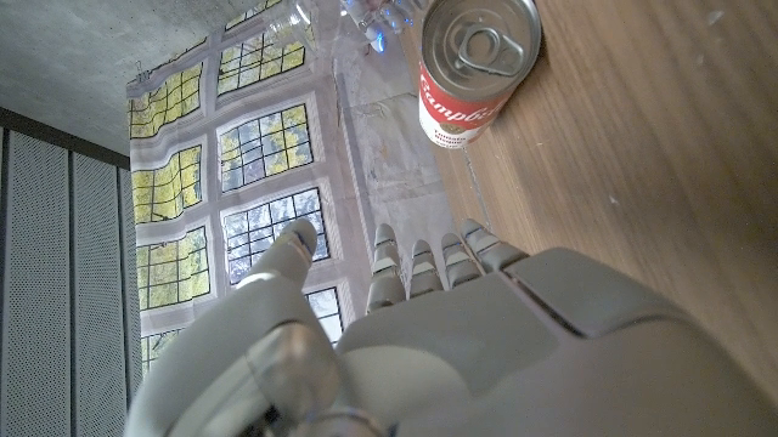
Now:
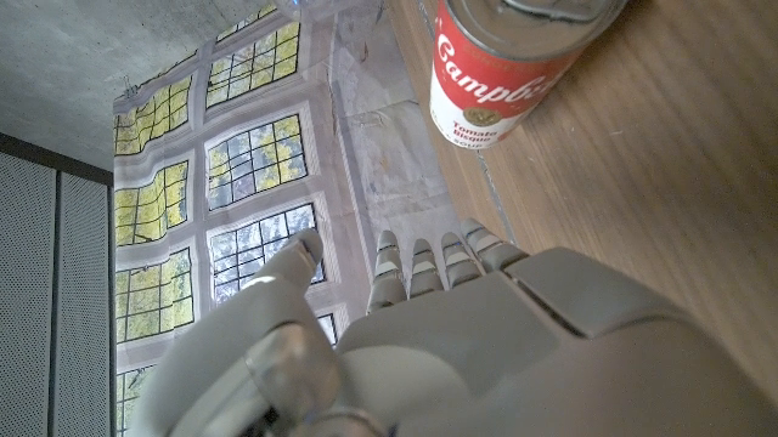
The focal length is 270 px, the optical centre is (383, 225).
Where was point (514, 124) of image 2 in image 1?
[478, 132]
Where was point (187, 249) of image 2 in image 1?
[203, 227]
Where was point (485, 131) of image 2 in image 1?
[456, 137]
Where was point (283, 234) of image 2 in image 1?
[291, 215]
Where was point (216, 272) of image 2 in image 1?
[230, 248]
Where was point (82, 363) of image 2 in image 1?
[99, 333]
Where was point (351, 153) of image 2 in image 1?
[354, 142]
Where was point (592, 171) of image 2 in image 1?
[530, 169]
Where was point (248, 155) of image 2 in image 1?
[258, 142]
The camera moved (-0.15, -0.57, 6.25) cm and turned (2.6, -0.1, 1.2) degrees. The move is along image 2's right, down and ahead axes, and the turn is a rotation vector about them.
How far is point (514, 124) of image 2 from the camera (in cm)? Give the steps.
Match in image 1: (478, 132)
Lens distortion: small, but non-square pixels can throw off triangulation
Depth ~ 16.1 cm
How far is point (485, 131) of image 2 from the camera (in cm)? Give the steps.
Match in image 1: (456, 137)
Lens distortion: small
Without the rotation = (456, 137) rotated by (-2.6, 0.1, -1.2) degrees = (454, 149)
Parallax in x = 454 - 485 = -31 px
Pixels from centre = 454 - 383 = 71 px
Depth = (focal length * move right - pixels from centre * move ahead) / parallax = (270 * (-0.15) - 71 * 6.25) / (-31) = (-40.5 - 443.75) / (-31) = -484.25 / (-31) = 15.6 cm
